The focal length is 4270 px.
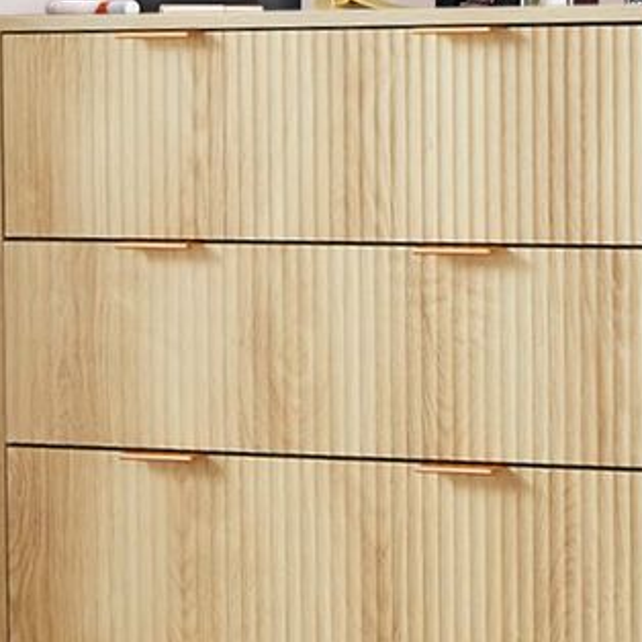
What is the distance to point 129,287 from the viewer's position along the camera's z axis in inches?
168

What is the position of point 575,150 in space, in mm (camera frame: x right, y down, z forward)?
(236, -159, 3979)

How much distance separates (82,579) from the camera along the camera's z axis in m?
4.33

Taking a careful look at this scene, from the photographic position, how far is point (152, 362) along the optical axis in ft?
14.0

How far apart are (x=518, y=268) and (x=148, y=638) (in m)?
0.58

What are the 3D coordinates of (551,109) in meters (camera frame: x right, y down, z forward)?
(0.21, -0.20, 3.99)

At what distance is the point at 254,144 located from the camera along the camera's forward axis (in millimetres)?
4178

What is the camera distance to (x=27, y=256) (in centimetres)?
434

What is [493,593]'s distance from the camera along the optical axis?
4073 millimetres

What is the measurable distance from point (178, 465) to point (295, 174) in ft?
1.06

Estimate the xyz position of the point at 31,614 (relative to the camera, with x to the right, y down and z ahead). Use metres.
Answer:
(-0.30, 0.30, 4.37)

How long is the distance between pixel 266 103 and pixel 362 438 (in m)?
0.34

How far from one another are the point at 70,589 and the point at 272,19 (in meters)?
0.63

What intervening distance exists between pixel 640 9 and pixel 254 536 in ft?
2.23

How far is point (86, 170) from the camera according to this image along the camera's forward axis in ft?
14.1

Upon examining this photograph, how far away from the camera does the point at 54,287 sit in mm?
4322

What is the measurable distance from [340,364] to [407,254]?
13 centimetres

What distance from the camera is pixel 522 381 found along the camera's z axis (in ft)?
13.2
